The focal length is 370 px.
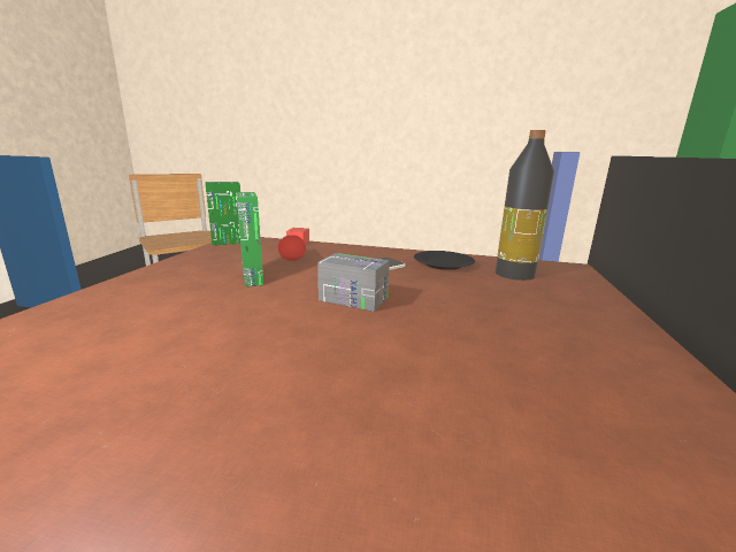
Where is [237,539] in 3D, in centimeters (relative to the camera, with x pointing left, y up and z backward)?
(9.3, -18.8, -26.5)

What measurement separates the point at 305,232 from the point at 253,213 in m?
0.36

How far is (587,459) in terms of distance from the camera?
1.126 feet

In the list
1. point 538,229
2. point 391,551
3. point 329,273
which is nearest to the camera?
point 391,551

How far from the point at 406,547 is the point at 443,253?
2.541ft

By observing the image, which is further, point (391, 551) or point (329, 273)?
point (329, 273)

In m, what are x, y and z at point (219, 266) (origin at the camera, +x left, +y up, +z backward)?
(0.345, 0.023, -0.863)

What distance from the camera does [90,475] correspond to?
31.3 cm

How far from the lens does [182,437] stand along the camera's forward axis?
0.36 meters

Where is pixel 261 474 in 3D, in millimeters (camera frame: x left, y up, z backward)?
(91, -170, -318)

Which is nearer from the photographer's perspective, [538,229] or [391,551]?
[391,551]

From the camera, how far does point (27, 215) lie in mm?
2187

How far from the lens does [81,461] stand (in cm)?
32.6

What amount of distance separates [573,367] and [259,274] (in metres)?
0.56

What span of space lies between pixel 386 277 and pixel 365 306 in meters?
0.07

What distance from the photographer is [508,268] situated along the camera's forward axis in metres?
0.83

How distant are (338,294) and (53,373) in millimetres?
399

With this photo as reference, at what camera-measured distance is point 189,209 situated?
2.54 metres

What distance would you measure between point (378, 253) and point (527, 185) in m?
0.40

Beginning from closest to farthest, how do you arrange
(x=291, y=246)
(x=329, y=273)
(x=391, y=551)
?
(x=391, y=551) < (x=329, y=273) < (x=291, y=246)

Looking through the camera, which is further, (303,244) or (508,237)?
(303,244)

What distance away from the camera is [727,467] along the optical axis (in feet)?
1.11

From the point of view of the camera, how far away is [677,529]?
281 mm
